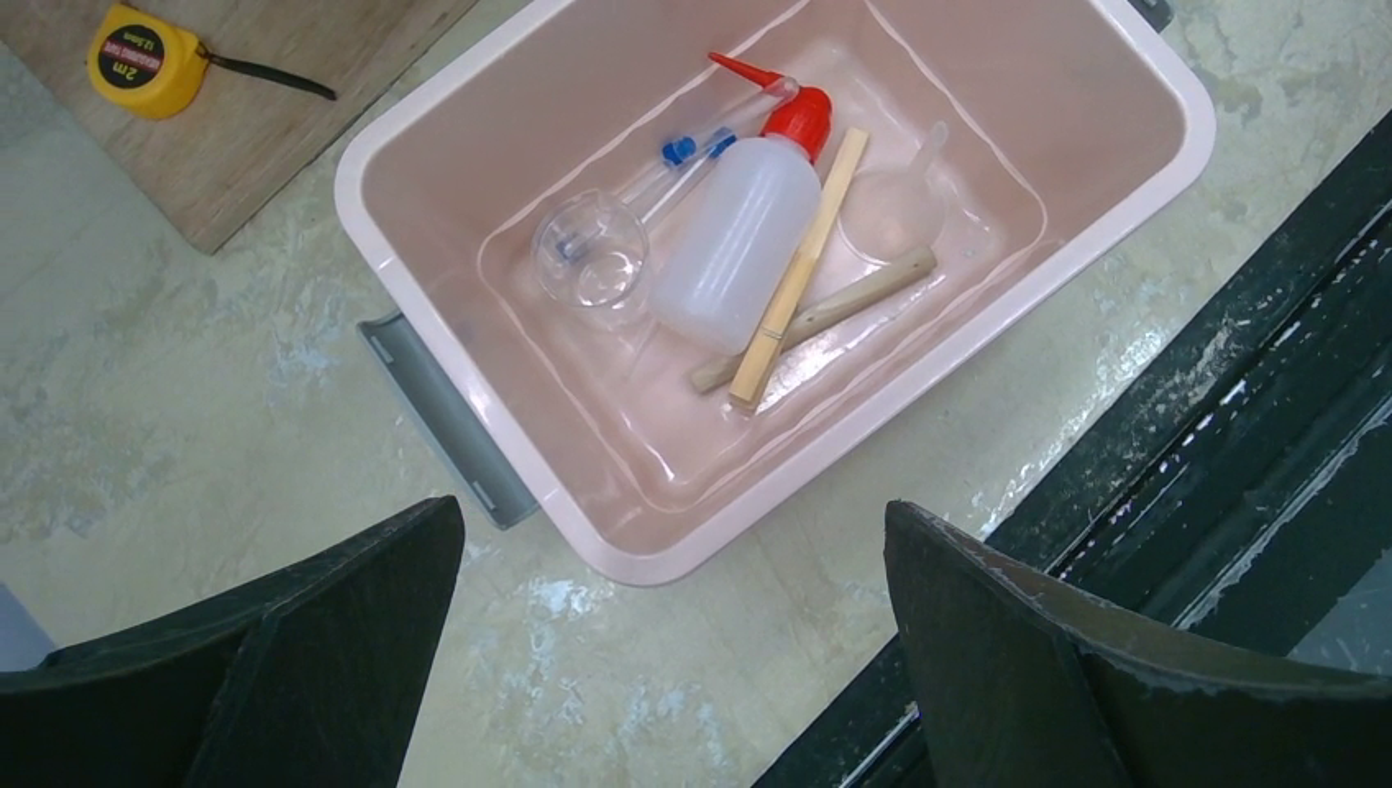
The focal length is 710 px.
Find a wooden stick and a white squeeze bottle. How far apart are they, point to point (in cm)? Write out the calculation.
Wooden stick: pixel (765, 345), depth: about 37.3 cm
White squeeze bottle: pixel (728, 263), depth: about 35.8 cm
Difference across the image: about 4.5 cm
Depth difference = 37.3 - 35.8 = 1.5 cm
Straight-line distance = sqrt(difference across the image^2 + depth difference^2) = sqrt(4.5^2 + 1.5^2) = 4.7 cm
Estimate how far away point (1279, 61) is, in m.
0.407
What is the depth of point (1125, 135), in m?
0.290
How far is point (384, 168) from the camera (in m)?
0.284
